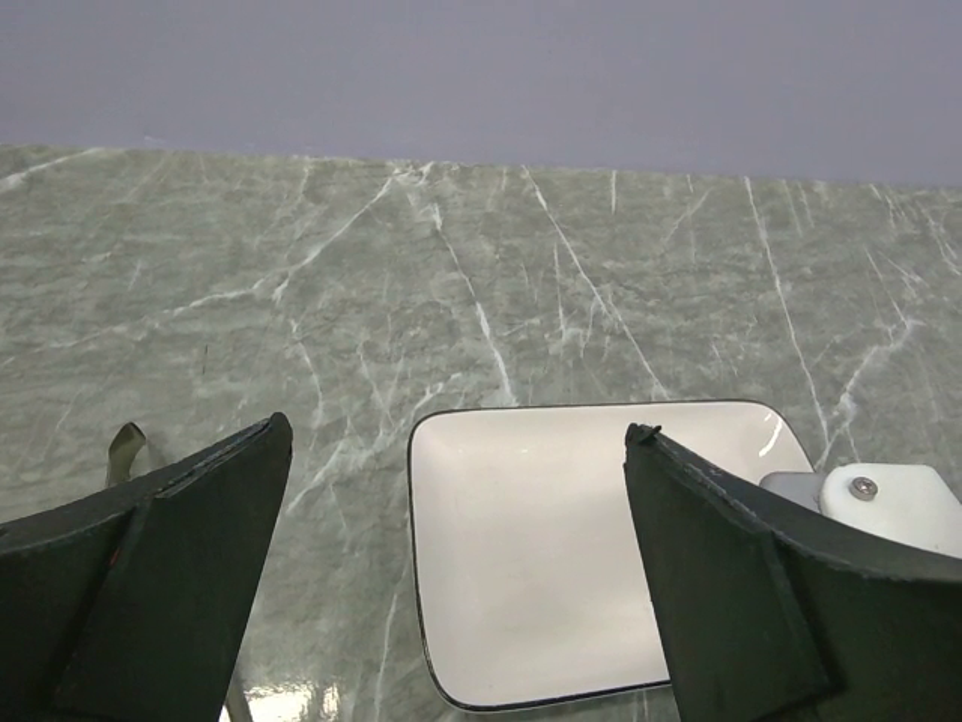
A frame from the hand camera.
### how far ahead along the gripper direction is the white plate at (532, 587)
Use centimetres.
Still 2.6 cm.

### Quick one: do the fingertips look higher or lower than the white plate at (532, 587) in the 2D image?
The fingertips are higher in the 2D image.

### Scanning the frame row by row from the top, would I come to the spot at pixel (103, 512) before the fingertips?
No.

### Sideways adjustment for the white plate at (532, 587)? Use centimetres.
About 3.4 cm to the right, I think.

